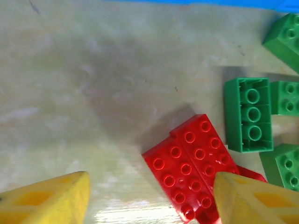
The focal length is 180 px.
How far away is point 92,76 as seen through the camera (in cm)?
15.7

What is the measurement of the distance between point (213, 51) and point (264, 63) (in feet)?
0.188

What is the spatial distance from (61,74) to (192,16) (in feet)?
0.433

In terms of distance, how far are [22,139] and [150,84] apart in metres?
0.114

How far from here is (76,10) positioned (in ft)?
0.514

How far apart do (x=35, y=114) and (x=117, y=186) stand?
90 mm

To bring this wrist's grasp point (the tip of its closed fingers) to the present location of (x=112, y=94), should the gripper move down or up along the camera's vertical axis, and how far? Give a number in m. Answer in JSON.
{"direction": "up", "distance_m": 0.044}

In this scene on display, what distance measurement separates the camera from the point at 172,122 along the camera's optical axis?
0.549 ft

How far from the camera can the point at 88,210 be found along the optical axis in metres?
0.152

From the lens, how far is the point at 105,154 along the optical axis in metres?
0.156

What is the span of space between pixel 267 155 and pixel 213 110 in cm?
6.6

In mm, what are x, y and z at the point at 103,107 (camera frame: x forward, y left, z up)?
(157, 40, 4)

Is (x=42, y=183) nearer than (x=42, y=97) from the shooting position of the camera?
Yes

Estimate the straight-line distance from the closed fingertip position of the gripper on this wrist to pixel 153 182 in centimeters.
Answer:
7.5

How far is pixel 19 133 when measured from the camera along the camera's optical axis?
145 mm

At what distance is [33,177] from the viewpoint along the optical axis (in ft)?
0.478

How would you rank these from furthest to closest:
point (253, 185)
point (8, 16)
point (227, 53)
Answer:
point (227, 53)
point (8, 16)
point (253, 185)

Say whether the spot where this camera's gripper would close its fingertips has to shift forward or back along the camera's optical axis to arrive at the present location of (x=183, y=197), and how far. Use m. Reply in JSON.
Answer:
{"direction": "forward", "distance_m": 0.049}

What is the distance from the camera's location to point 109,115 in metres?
0.158

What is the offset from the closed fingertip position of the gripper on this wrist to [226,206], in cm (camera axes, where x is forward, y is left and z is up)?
(-1.5, -3.3, -1.2)

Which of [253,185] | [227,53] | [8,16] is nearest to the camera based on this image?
[253,185]

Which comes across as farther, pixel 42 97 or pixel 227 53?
pixel 227 53

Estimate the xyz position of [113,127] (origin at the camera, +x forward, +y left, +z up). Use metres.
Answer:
(0.158, 0.031, -0.013)

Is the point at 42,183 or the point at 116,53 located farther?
the point at 116,53

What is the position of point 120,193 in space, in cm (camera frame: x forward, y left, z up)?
(15.7, 2.5, -7.0)

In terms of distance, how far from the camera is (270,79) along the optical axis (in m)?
0.187

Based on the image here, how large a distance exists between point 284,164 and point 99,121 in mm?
166
